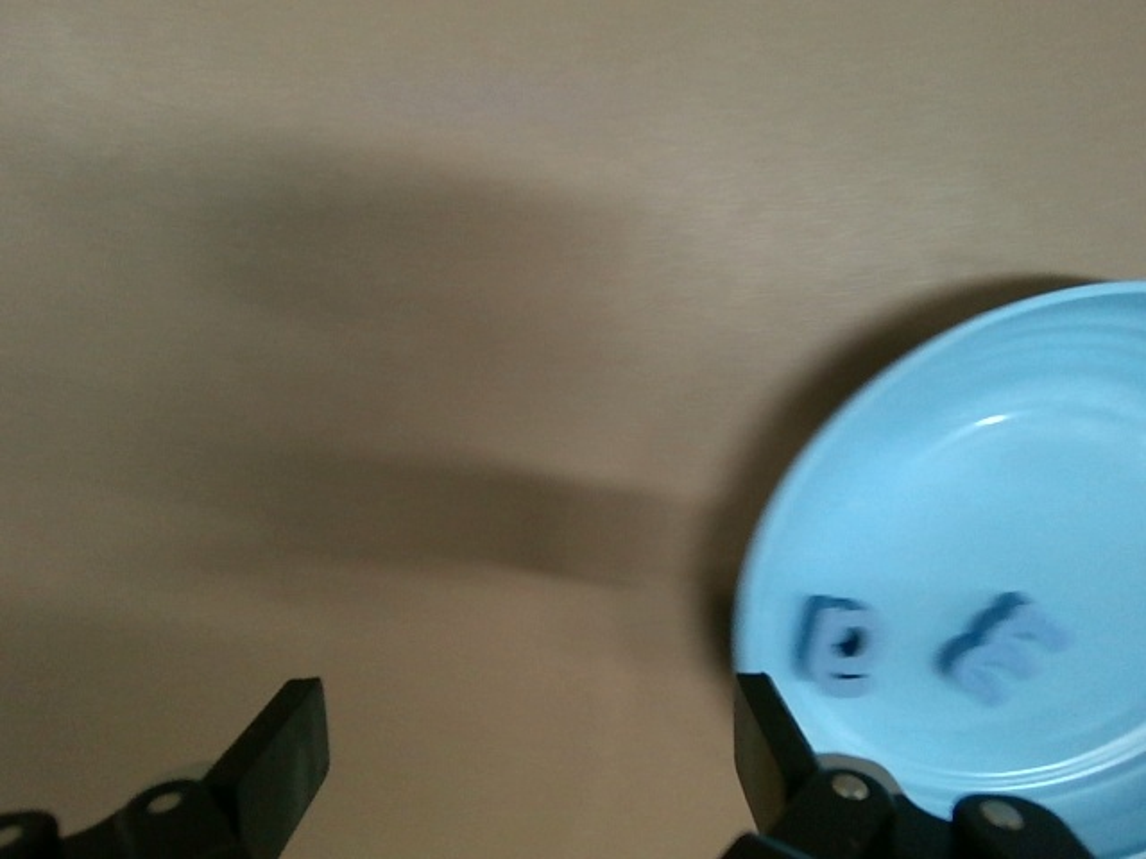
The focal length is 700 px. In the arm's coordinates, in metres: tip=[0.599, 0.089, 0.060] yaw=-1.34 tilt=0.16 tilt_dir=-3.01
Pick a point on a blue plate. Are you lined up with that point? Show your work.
Blue plate: at (940, 603)
Going straight down, the gripper lands at: (544, 564)
Gap right in the picture ≈ 0.129 m
Gap up in the picture ≈ -0.015 m
Picture right, in the arm's axes = (cos(yaw), sin(yaw)) = (cos(-1.34), sin(-1.34)) = (0.229, -0.973)
Picture up, in the arm's axes = (-sin(yaw), cos(yaw)) = (0.973, 0.229)
Move = gap right · picture right + gap up · picture up = 0.129 · (0.229, -0.973) + (-0.015) · (0.973, 0.229) = (0.015, -0.129) m
Goal = tip + move = (0.599, 0.089) + (0.015, -0.129) = (0.614, -0.040) m
Distance to move = √(0.015² + (-0.129)²) = 0.130 m
Lined up (within 0.02 m)? 0.130 ≥ 0.02, so no
